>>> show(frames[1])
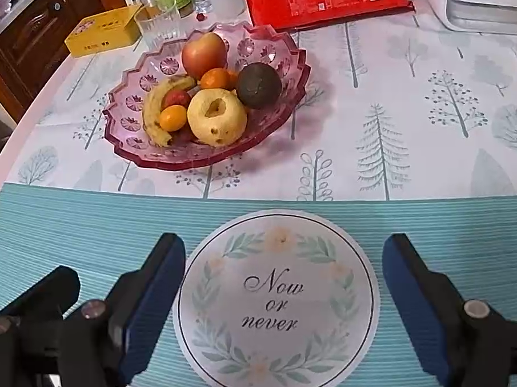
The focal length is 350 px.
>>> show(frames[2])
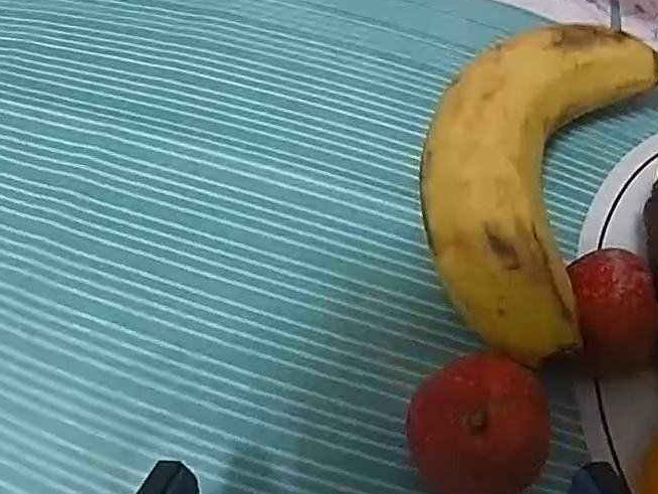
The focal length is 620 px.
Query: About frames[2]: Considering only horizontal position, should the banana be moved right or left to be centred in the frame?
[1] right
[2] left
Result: 2
